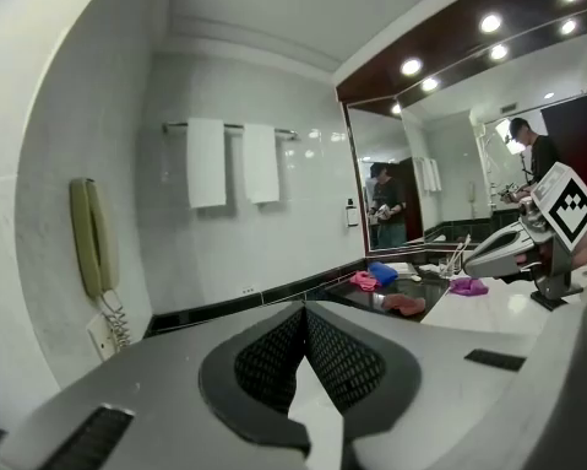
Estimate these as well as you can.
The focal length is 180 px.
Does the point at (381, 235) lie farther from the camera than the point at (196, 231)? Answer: Yes.
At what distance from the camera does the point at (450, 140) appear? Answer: About 1.553 m.
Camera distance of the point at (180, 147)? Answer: About 0.634 m.
